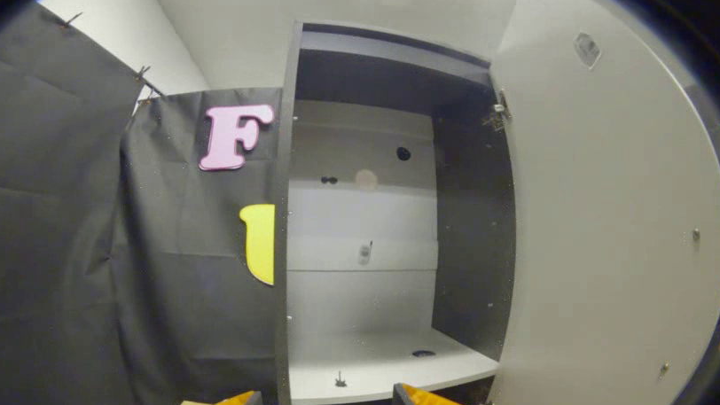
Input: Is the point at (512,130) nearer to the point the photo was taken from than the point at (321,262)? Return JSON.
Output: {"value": true}
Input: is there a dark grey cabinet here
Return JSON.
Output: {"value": true}
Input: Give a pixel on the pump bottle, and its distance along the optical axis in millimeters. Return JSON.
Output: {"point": null, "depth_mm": null}
